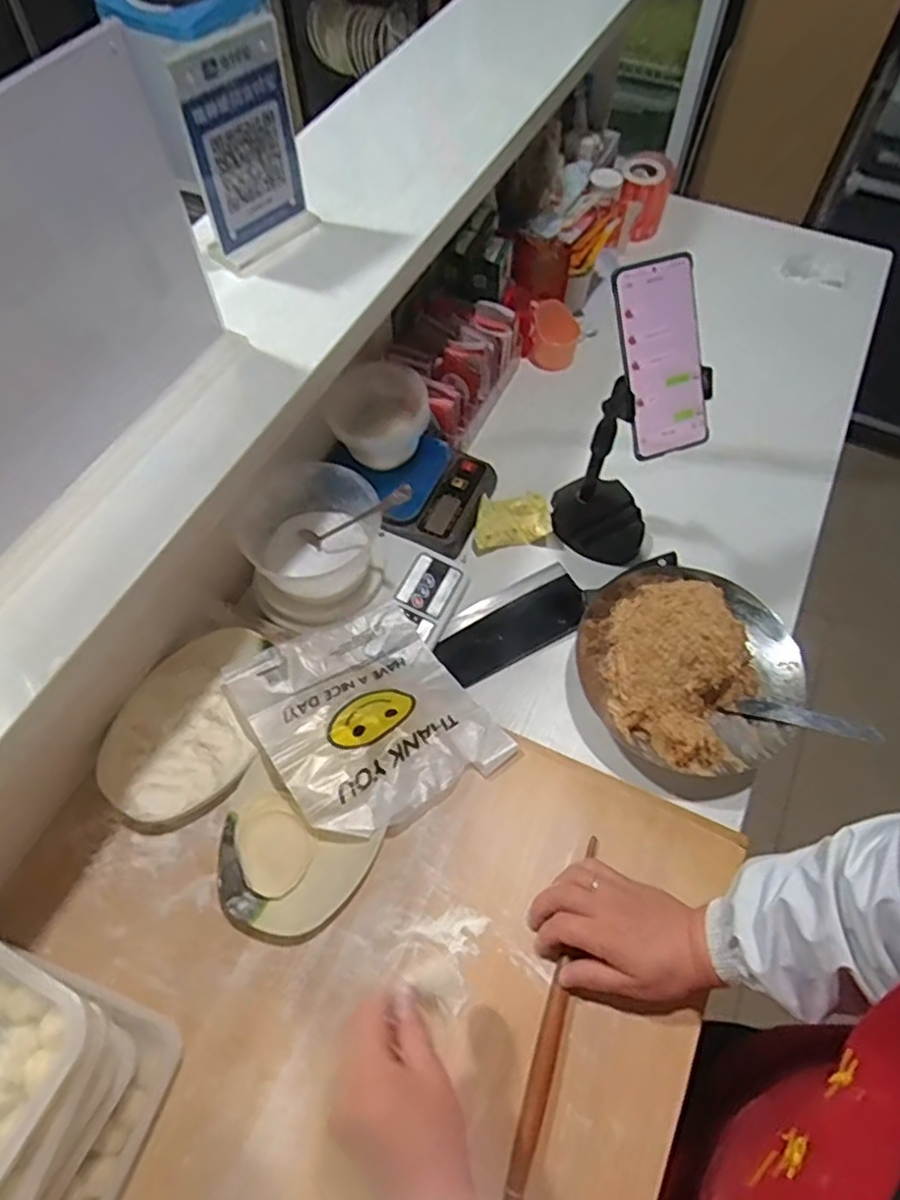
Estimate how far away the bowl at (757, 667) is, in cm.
68.0
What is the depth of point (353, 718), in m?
0.624
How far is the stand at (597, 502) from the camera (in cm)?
70.2
